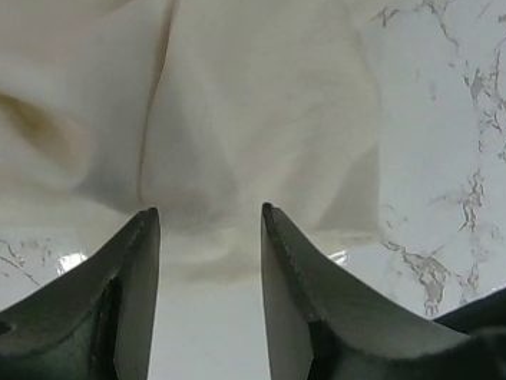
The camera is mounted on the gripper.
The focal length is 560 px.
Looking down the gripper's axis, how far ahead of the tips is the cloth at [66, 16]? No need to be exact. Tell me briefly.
Still 8 cm.

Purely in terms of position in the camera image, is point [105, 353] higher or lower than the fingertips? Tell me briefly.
Point [105, 353] is lower in the camera image.

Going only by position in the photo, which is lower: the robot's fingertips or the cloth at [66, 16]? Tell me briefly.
The robot's fingertips are lower in the photo.

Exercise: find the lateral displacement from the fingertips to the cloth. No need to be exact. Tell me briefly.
Estimate: 5 cm to the left.

